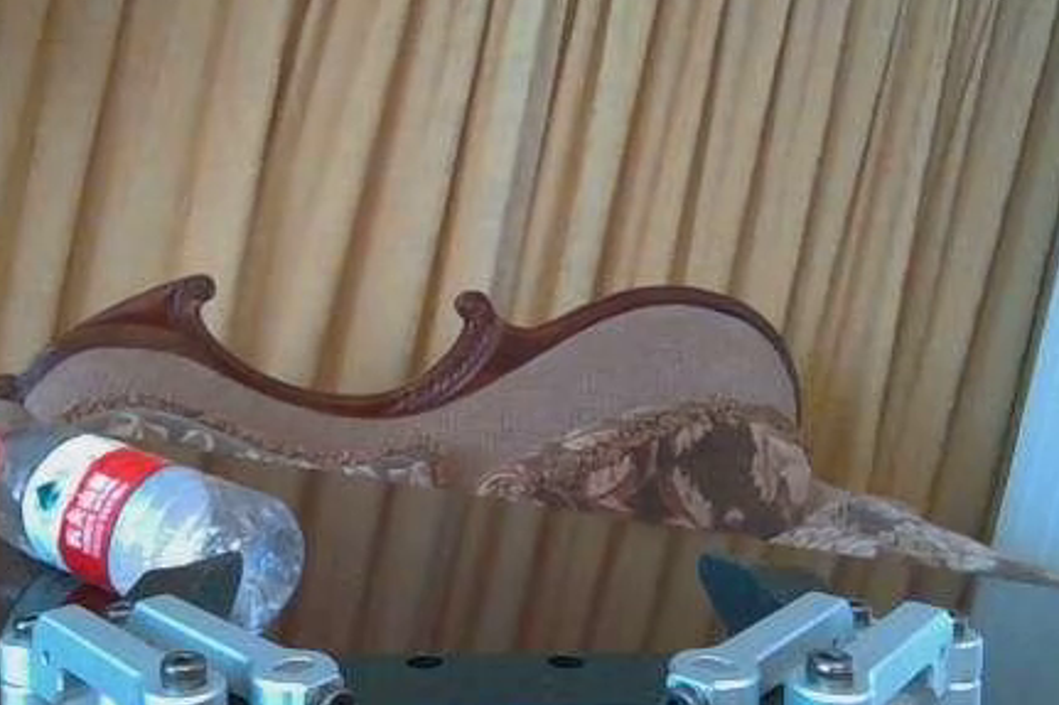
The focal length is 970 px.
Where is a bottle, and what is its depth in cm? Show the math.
Position in the image: (89, 504)
Opposite edges: (91, 580), (138, 450)
Size in pixels = √((138 − 91)² + (580 − 450)²) = 138 px
Physical size ≈ 5.9 cm
Depth = focal length × physical size ÷ size in pixels = 970 × 5.9 ÷ 138 = 41.5 cm
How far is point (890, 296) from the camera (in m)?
2.804
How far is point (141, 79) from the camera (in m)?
2.345
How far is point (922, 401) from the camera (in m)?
2.933
